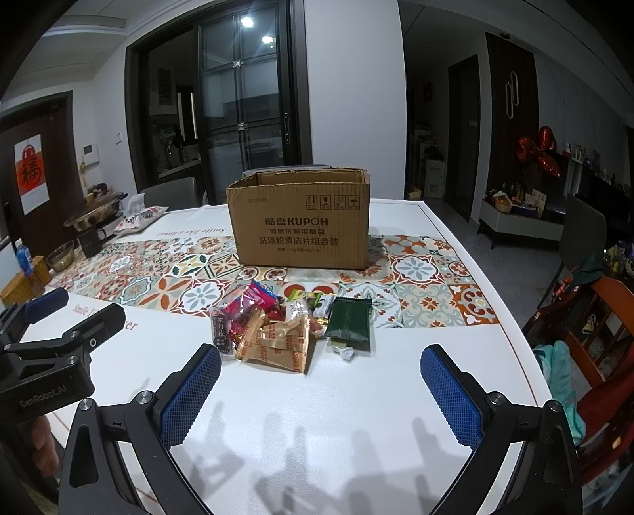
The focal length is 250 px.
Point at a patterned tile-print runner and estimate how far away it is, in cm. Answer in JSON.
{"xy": [420, 273], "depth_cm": 40.2}
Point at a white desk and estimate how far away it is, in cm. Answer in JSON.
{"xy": [357, 416], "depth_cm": 20.6}
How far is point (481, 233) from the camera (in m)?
2.235
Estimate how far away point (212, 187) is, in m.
1.698
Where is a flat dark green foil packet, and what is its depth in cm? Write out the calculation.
Pixel: (351, 319)
Edges: (329, 318), (369, 321)
Apparent size = √((369 - 329)² + (321 - 318)²) = 40 px
Real size ≈ 5.0 cm
Distance = focal length × real size / apparent size = 250 × 5.0 / 40 = 31.2 cm
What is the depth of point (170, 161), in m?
2.534
